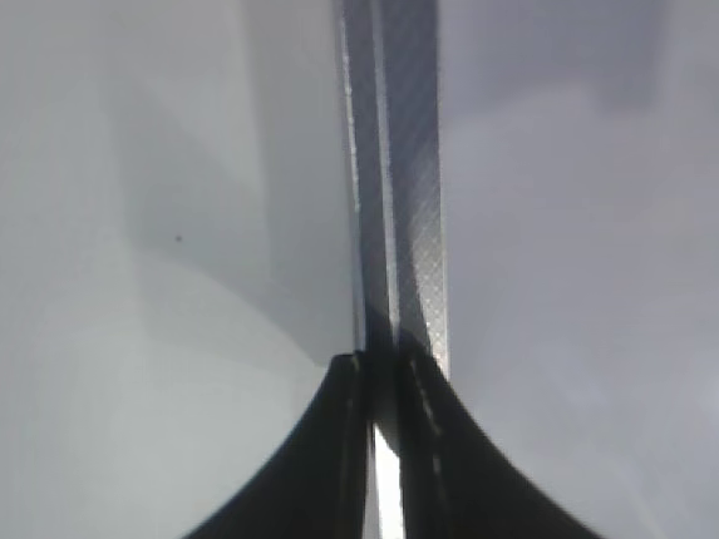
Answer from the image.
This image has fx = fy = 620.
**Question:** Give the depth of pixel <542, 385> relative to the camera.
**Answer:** 130 mm

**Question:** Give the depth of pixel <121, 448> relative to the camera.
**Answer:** 130 mm

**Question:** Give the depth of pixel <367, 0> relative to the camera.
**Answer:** 100 mm

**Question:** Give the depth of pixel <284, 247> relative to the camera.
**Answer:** 115 mm

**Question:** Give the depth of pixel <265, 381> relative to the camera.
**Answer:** 127 mm

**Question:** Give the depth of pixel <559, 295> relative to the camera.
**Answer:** 123 mm

